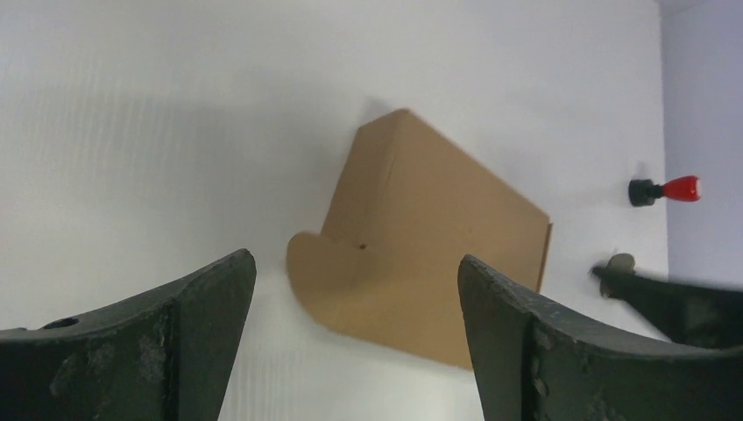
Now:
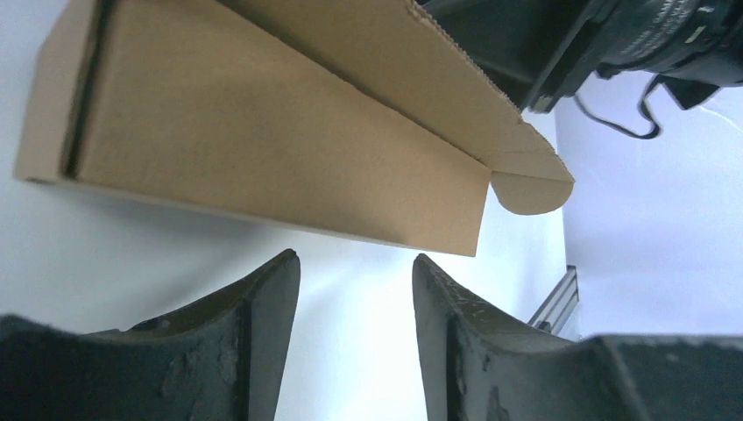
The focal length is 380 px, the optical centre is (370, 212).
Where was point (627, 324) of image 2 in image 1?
out of view
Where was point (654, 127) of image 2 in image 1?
out of view
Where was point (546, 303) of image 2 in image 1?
out of view
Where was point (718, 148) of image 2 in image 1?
out of view
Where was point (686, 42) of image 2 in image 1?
out of view
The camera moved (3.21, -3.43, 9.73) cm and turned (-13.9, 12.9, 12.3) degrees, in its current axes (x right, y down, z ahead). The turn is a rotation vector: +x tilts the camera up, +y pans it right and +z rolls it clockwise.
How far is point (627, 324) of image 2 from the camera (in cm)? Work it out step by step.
Match in image 1: out of view, so can't triangulate
Depth by eye ≈ 67.5 cm
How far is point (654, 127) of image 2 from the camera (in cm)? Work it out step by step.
Match in image 1: out of view, so can't triangulate
Depth by eye ≈ 57.4 cm
